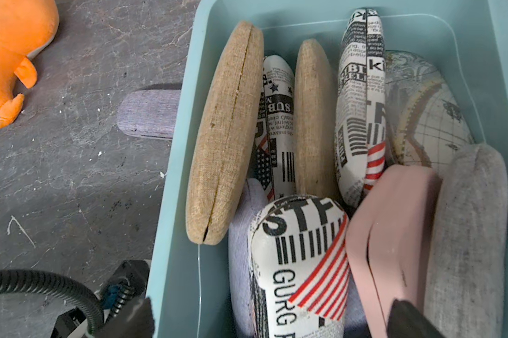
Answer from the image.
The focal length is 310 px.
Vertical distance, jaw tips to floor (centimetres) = 26.4
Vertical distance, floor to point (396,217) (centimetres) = 19.3
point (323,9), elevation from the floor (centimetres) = 14.0
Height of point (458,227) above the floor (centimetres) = 19.8
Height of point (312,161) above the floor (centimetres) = 14.7
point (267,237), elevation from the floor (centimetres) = 20.6
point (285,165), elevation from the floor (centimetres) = 12.4
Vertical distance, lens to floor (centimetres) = 36.8
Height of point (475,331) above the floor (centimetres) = 18.4
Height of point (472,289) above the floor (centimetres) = 19.0
